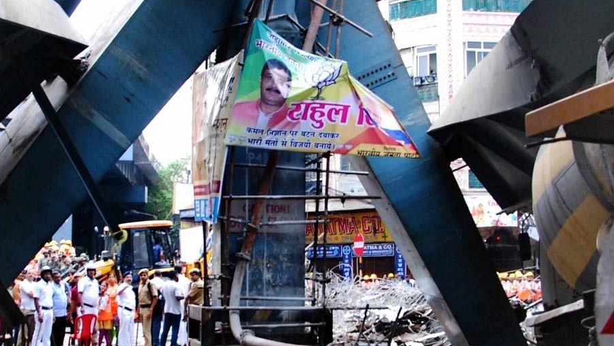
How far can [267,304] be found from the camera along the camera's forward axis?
1151cm

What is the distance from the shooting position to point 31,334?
15.6 metres

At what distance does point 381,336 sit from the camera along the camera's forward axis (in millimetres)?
11723

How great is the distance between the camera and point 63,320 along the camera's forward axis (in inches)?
638

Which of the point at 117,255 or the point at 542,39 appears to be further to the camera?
the point at 117,255

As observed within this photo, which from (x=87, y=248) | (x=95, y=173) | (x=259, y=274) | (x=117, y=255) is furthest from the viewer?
(x=87, y=248)

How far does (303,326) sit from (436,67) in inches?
895

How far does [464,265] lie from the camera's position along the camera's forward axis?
1057cm

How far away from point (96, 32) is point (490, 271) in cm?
600

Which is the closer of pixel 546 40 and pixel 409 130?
pixel 546 40

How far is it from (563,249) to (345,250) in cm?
2577

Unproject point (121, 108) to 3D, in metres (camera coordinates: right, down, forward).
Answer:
(-2.22, -0.76, 9.51)

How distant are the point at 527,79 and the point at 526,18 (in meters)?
0.75

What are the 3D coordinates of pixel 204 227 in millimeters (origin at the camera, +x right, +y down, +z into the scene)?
(-1561, 827, 12006)

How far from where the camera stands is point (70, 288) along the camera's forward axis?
737 inches

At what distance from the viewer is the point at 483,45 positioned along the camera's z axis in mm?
32187

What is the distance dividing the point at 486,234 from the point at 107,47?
22.5m

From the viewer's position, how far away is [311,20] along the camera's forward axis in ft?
37.1

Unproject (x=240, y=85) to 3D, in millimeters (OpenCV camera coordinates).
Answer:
(-779, -999, 9297)

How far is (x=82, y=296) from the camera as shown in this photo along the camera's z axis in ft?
52.9

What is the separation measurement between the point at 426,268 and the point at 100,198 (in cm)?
432

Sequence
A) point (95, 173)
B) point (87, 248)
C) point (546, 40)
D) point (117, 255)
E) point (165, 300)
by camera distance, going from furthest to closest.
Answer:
1. point (87, 248)
2. point (117, 255)
3. point (165, 300)
4. point (95, 173)
5. point (546, 40)

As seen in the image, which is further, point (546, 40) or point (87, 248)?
point (87, 248)
